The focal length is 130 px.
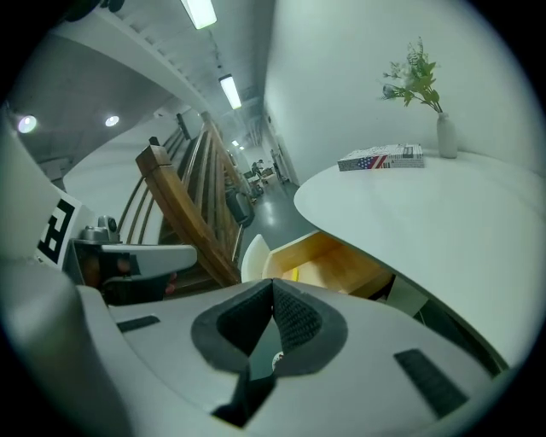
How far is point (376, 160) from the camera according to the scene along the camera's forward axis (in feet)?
0.929

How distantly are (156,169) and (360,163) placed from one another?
0.987 metres

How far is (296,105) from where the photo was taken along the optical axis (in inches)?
45.77

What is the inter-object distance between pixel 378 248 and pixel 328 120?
109.0 centimetres

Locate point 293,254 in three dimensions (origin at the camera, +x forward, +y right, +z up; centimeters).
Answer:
(40.6, 6.8, -12.2)

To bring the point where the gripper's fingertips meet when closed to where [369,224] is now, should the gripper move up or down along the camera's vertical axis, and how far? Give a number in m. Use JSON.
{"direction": "up", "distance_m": 0.044}

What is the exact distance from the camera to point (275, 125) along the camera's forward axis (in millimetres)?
2484

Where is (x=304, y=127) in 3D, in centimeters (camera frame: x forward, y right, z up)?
(127.5, 35.4, 101.7)

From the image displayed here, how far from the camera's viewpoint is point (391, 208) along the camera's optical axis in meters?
0.153

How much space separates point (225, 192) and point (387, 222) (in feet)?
6.919

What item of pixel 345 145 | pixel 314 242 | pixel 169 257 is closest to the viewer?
pixel 169 257

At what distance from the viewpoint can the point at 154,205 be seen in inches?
71.97

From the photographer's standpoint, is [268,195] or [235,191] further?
[268,195]

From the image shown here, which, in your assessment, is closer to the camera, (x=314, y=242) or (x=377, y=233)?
(x=377, y=233)

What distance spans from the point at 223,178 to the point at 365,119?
214.8 cm

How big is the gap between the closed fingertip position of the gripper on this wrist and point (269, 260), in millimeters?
278

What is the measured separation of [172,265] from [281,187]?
3.641 m

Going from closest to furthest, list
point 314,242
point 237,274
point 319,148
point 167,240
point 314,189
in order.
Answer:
point 314,189 < point 314,242 < point 237,274 < point 319,148 < point 167,240

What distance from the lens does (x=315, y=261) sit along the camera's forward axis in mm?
415

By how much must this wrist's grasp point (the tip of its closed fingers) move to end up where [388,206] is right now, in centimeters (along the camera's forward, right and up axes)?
(5.3, 18.5, 7.0)

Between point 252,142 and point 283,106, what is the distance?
8.179 ft

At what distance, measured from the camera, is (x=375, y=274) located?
0.647ft

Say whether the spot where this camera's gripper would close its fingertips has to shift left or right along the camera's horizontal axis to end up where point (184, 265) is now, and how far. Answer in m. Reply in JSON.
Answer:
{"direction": "left", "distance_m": 0.091}

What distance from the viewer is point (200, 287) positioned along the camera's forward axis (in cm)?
117.7

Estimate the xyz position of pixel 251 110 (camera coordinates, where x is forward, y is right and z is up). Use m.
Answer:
(2.894, -0.589, 2.891)

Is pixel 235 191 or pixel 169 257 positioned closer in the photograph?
pixel 169 257

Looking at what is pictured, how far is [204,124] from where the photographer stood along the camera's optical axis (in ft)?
6.271
